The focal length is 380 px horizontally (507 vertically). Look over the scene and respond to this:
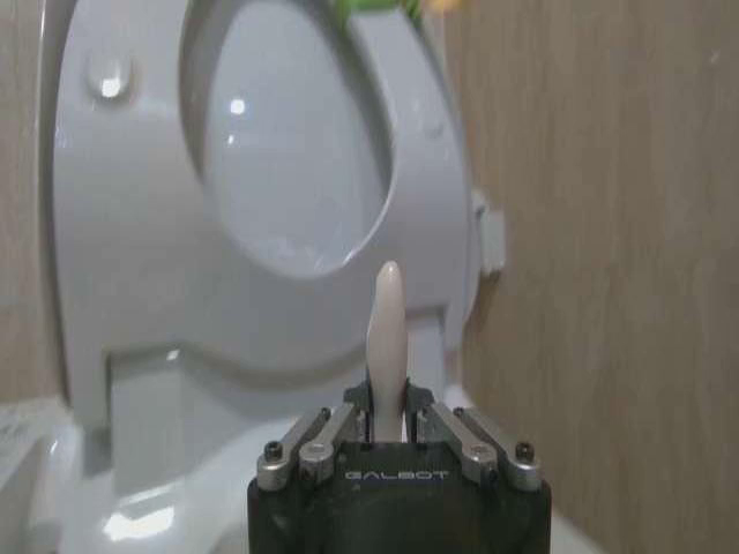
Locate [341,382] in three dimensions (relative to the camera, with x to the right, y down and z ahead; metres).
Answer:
(-0.031, 0.077, 0.380)

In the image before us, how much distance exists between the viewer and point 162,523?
0.27 meters

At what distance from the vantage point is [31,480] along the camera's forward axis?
25.3 centimetres

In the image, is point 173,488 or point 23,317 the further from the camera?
point 23,317

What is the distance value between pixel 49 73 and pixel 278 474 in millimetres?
326

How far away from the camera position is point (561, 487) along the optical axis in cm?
63.6

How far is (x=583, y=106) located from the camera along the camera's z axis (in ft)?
1.94

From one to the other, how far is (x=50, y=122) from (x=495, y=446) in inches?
13.76

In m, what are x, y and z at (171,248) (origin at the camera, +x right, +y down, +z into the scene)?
(-0.154, -0.019, 0.286)

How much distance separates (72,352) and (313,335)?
17.7 centimetres

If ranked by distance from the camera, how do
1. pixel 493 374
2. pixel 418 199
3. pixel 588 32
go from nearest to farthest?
1. pixel 418 199
2. pixel 588 32
3. pixel 493 374

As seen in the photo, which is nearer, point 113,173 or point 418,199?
point 113,173

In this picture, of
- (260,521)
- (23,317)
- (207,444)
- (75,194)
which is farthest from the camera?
(23,317)

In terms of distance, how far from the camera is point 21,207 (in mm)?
515

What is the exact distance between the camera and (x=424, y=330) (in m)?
0.40

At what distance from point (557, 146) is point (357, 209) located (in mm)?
419

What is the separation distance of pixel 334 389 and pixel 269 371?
0.227 ft

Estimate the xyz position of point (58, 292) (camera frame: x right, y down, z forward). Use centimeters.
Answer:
(-22.1, 0.6, 26.2)

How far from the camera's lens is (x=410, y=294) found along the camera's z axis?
1.262ft

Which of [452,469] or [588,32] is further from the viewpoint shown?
[588,32]

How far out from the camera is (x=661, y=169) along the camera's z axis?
0.50 meters

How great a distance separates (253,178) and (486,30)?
2.013ft

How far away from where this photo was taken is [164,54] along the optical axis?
0.33m
